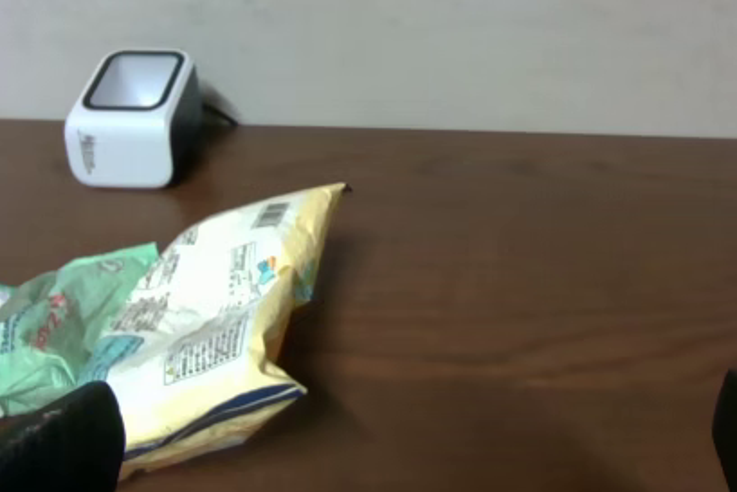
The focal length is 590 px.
Measure the gap from the fingertips to the green pouch near <20, 366>. In cm, please.

25.9 cm.

